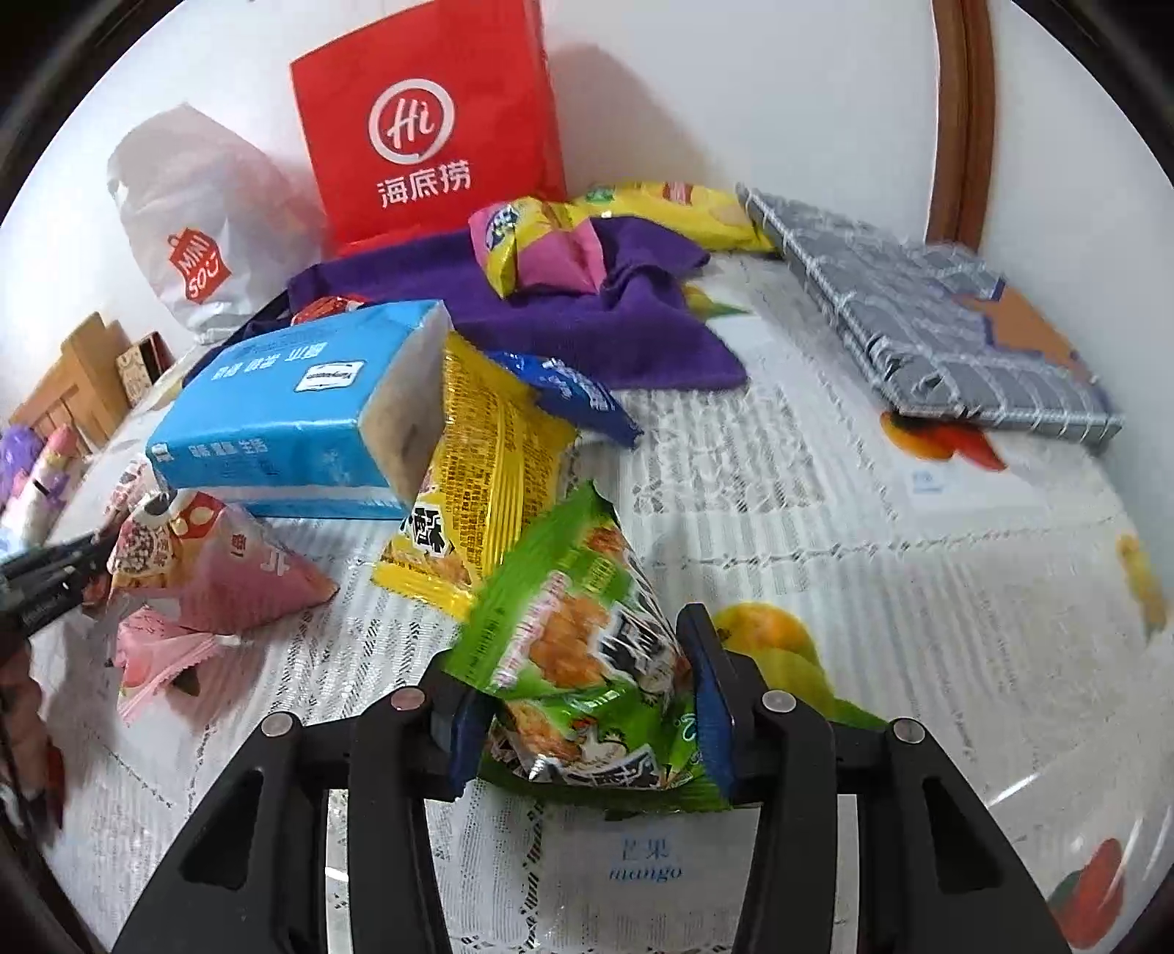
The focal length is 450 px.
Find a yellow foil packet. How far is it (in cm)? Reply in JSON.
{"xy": [491, 478], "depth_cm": 12.2}
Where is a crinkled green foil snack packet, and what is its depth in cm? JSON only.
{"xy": [569, 634], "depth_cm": 8.3}
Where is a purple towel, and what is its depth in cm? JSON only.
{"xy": [629, 336], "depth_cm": 19.5}
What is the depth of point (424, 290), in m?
0.324
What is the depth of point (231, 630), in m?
0.126
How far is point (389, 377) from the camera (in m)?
0.139
